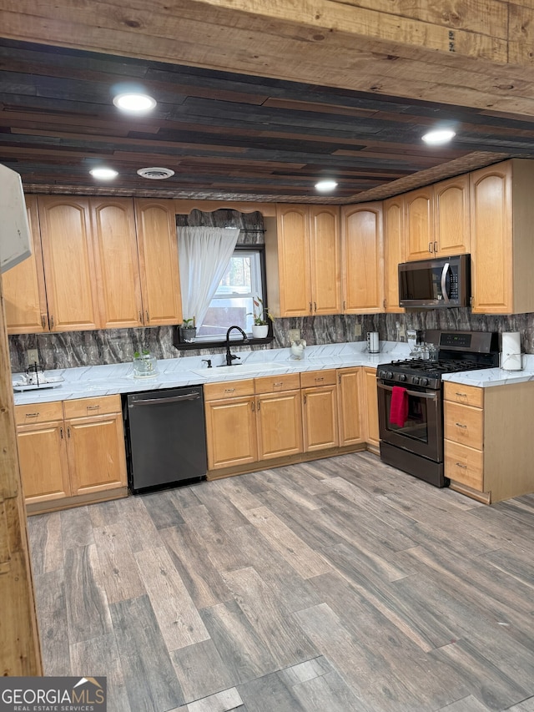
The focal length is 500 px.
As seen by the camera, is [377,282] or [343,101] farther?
[377,282]

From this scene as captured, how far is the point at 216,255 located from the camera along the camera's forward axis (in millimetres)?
4559

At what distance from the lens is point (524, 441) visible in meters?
3.54

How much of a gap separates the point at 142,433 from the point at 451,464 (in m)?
2.33

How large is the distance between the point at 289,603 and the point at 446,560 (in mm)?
928

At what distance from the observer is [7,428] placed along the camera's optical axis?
2.90ft

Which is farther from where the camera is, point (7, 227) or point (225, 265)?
point (225, 265)

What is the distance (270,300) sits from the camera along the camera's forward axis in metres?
4.76

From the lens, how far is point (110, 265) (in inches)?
156

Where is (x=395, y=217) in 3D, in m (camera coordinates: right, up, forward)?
(1.13, 1.23, 4.39)

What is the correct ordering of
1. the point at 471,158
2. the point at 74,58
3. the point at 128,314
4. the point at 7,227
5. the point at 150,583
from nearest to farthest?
the point at 7,227
the point at 74,58
the point at 150,583
the point at 471,158
the point at 128,314

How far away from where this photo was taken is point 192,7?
1069 millimetres

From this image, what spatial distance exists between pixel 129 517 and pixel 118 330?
1.58 m

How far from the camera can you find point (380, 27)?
1.24 m

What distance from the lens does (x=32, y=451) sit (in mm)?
3539

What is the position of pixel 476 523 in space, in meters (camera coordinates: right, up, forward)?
(1.33, -1.06, 3.14)

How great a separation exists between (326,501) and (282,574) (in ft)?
3.29

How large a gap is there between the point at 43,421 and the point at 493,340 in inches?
135

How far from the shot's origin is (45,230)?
374 cm

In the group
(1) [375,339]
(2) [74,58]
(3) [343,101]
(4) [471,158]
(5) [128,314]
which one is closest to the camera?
(2) [74,58]

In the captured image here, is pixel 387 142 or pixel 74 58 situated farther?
pixel 387 142

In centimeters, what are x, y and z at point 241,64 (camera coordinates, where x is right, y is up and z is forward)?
(-7, 77, 131)

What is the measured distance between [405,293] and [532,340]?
1.08 m
